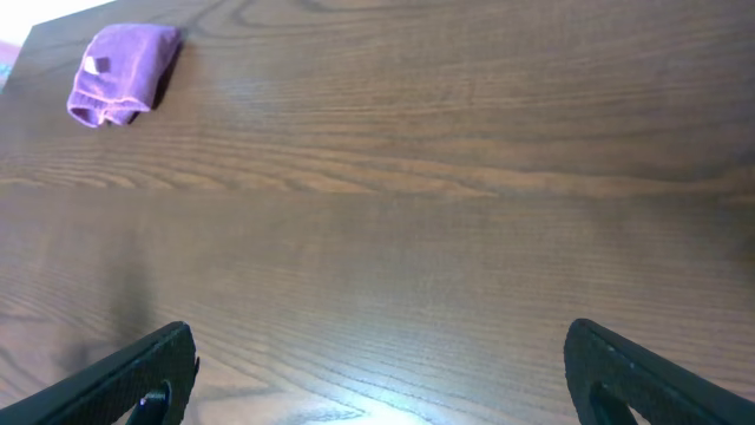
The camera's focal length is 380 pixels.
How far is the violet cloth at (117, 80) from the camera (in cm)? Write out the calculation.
True span ≈ 15.4 cm
Opposite edges: (97, 125), (143, 24)
Apparent span = √((143 - 97)² + (125 - 24)²) = 111 px
Distance from the camera = focal length · true span / apparent span = 380 · 15.4 / 111 = 52.7 cm
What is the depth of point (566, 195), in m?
0.281
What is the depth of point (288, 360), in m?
0.332
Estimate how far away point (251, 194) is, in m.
0.405
